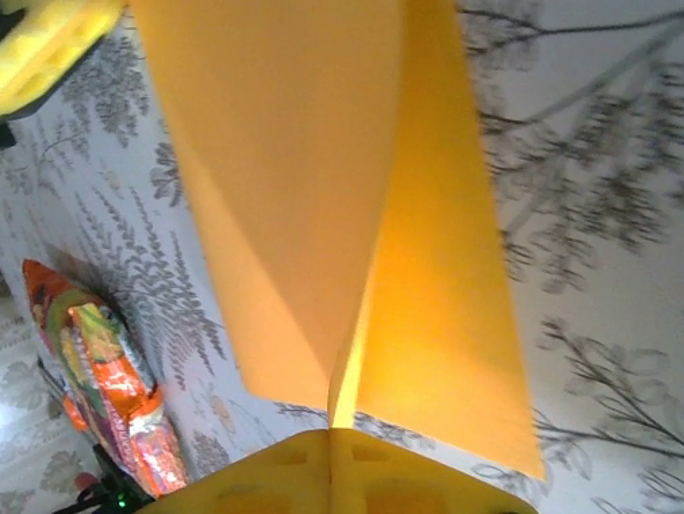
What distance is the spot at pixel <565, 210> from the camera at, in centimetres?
about 7.7 centimetres
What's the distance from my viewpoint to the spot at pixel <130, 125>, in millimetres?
about 172 millimetres
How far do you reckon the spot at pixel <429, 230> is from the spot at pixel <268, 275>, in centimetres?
about 5.7 centimetres
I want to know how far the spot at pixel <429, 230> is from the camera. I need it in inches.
about 3.8 inches
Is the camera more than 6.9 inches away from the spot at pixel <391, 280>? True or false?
false
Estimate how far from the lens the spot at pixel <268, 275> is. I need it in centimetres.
about 14.0 centimetres
